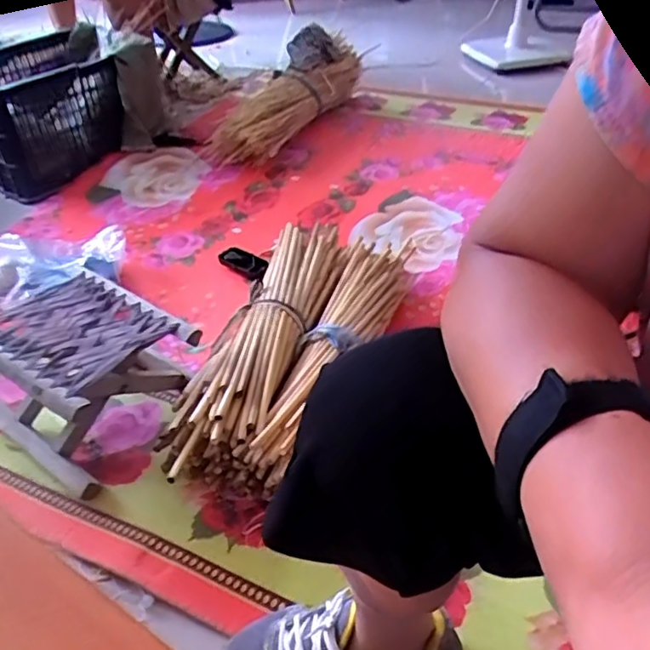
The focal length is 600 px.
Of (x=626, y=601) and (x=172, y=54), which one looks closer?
(x=626, y=601)

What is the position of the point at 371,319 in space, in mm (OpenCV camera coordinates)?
(77, -9, 996)

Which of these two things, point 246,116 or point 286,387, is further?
point 246,116

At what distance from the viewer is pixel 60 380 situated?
0.769 metres

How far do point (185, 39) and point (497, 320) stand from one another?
2.423 meters

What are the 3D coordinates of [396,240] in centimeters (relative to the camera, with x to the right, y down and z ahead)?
(15.6, -18.4, 130.8)

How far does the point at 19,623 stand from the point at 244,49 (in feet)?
8.052

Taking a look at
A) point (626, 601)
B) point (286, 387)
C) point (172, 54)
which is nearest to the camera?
point (626, 601)

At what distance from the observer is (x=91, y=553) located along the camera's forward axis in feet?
2.480

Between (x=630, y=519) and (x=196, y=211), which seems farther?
(x=196, y=211)

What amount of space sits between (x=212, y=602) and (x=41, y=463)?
33.1 centimetres

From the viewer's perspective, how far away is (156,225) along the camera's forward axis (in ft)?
4.432

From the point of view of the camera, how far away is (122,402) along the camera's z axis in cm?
93.5

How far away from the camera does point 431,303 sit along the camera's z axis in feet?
3.652

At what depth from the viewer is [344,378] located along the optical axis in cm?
35.3

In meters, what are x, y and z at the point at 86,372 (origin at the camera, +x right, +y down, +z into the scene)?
(-0.312, 0.062, 0.788)

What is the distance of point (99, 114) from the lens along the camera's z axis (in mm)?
1666

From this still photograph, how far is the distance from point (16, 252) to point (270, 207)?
539mm

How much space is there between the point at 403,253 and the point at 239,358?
413 millimetres

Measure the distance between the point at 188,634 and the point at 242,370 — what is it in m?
0.339

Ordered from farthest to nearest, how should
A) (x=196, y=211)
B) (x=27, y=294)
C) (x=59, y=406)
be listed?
(x=196, y=211), (x=27, y=294), (x=59, y=406)

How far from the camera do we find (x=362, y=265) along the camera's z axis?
1.087 m

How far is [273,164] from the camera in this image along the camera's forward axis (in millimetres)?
1616
